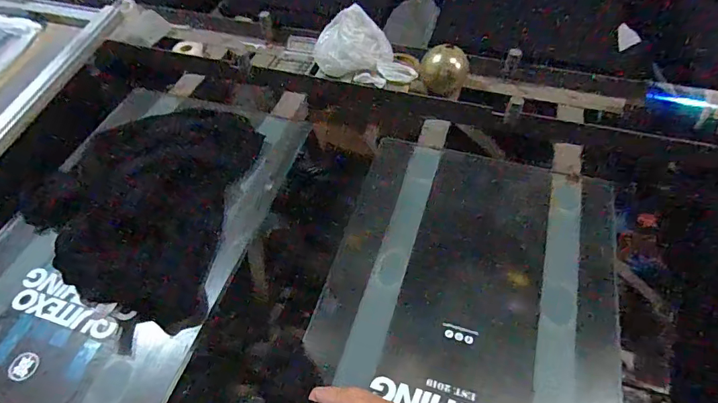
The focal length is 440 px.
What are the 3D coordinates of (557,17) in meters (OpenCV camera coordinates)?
(0.405, -0.377, 0.924)

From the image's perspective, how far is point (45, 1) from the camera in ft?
3.566

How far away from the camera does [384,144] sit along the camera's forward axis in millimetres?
850

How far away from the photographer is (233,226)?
729mm

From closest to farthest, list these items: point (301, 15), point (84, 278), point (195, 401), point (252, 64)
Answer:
point (195, 401)
point (84, 278)
point (252, 64)
point (301, 15)

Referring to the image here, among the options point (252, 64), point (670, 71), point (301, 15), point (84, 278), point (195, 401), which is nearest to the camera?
point (195, 401)

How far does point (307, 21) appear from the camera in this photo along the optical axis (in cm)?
115.9

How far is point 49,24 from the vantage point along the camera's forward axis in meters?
1.054

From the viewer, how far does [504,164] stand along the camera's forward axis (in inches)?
32.22

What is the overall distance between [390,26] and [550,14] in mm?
380

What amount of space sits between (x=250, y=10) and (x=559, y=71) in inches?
29.86

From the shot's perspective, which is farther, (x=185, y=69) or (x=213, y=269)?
(x=185, y=69)

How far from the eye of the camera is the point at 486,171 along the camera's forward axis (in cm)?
82.6

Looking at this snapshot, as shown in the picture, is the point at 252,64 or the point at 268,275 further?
the point at 252,64

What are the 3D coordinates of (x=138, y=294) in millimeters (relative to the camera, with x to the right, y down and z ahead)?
(-327, 139, 638)

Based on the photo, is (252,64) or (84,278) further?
(252,64)

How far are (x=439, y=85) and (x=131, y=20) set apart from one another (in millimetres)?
786

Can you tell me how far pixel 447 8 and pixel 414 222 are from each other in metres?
0.601

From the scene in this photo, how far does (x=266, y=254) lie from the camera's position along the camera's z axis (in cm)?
68.1

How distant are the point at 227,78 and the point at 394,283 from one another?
2.158ft

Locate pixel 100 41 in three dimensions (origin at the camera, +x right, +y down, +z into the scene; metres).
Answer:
(-0.606, -0.375, 1.022)

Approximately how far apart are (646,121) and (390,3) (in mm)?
638

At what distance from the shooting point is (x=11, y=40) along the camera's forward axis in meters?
1.034
